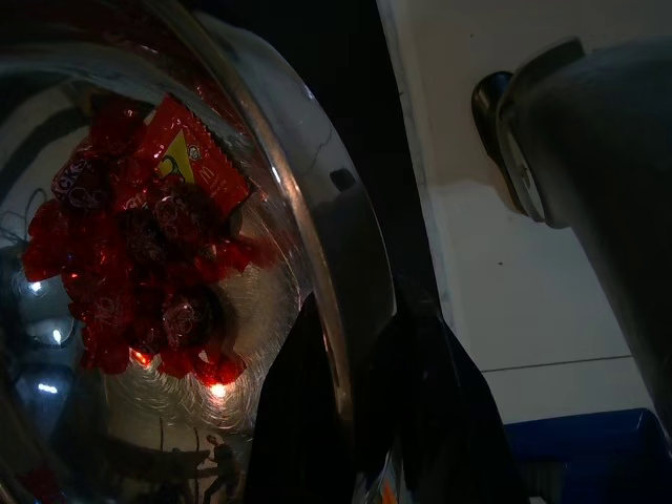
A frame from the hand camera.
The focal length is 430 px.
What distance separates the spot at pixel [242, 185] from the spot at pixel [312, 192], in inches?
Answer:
They're about 2.8 inches apart.
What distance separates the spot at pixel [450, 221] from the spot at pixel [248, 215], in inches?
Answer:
They're about 22.6 inches apart.
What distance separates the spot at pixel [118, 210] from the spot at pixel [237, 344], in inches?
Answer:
They're about 2.5 inches apart.
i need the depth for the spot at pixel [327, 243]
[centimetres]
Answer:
Approximately 6.5 centimetres.
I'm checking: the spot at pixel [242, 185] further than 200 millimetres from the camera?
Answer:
no
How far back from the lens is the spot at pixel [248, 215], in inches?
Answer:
5.3 inches, roughly.
